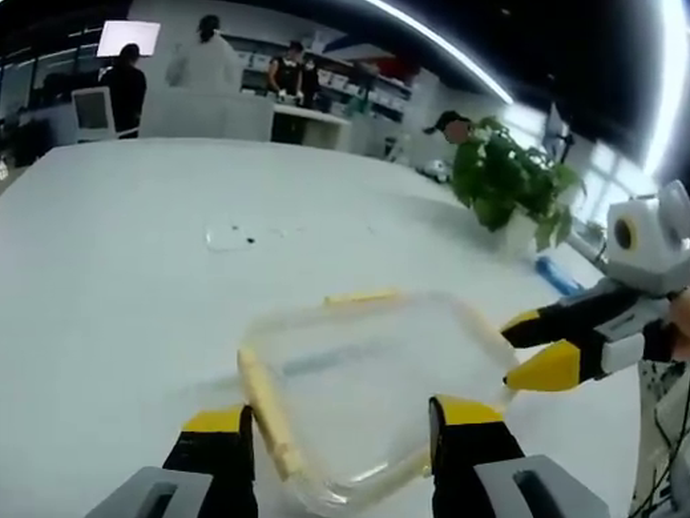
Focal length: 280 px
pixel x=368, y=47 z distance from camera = 340 cm.
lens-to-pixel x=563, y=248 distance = 112 cm.
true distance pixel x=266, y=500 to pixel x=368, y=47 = 471 cm.
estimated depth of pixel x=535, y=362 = 13 cm.
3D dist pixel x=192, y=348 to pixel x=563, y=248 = 155 cm.
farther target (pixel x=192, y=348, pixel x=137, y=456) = Pixel x=192, y=348.
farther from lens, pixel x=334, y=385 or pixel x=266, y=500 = Pixel x=334, y=385.
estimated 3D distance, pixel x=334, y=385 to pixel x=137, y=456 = 14 cm.
